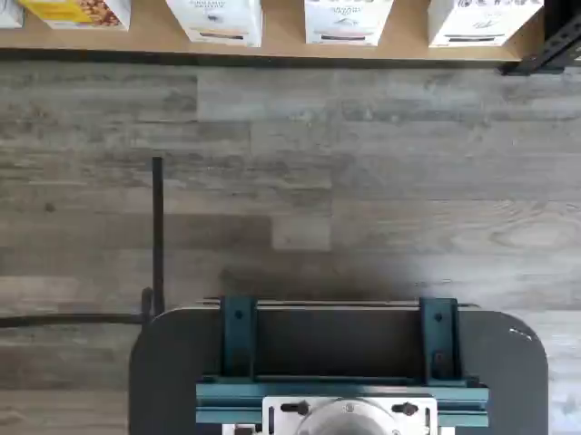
For the dark teal-bracketed mount at x=340, y=362 and the shelf board at x=144, y=42, whose distance to the camera is larger? Answer: The shelf board.
Is pixel x=554, y=103 set back farther from the camera than the carton at x=215, y=19? Yes or no? Answer: Yes.
Guess how far pixel x=236, y=126 is from the lens. Answer: 39.3 in.
Depth estimate for pixel x=173, y=109, please. Answer: 39.4 in.
Pixel x=275, y=367 vs pixel x=298, y=118: is the first one farther from the camera? Yes or no? Answer: No.
what is distance between the shelf board at x=144, y=42 and the carton at x=215, y=19 Answer: 6.9 in.
